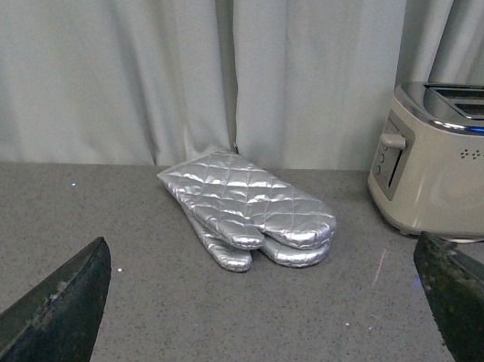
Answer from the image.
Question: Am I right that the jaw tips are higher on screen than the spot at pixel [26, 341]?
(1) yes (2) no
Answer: (1)

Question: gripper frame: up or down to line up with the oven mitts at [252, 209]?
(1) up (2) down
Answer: (2)

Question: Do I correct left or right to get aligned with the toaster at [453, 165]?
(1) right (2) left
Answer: (1)

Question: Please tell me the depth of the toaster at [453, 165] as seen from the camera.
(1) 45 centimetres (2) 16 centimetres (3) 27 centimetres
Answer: (1)

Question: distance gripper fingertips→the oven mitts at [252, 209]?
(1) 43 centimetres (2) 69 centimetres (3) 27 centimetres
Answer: (1)

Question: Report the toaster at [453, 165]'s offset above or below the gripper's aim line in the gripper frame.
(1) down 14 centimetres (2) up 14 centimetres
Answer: (1)

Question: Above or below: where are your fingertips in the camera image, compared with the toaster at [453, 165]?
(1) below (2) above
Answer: (1)

